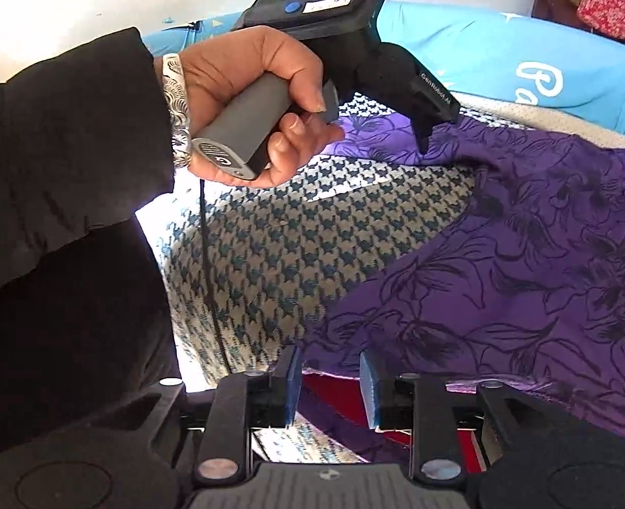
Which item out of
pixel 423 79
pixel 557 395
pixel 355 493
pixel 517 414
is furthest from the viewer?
pixel 423 79

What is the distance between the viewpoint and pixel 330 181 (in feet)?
1.406

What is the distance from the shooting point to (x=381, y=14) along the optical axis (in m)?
0.671

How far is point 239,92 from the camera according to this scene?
7.78 inches

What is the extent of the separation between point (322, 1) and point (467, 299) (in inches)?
8.90

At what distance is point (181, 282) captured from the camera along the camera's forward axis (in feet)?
1.134

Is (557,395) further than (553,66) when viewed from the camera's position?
No

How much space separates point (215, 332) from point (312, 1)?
0.255 m

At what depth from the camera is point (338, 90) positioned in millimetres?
242

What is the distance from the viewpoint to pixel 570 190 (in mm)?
336

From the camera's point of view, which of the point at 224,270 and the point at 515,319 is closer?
the point at 515,319

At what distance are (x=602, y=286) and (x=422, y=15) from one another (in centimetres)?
60.8

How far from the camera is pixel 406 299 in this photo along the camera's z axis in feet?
0.877

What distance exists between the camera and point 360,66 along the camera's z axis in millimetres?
229

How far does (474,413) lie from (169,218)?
15.48 inches

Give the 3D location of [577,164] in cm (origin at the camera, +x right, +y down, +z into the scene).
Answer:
(33.5, -11.8, 38.8)

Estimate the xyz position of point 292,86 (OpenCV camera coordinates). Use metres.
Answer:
(-0.012, -0.094, 0.198)

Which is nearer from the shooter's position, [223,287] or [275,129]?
[275,129]

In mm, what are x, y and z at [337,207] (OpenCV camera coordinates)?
(25, -48, 385)

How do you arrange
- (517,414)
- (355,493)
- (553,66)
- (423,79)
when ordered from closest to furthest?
(355,493) < (517,414) < (423,79) < (553,66)

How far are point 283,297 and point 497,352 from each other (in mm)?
164

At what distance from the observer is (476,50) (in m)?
0.551

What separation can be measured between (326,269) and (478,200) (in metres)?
0.172
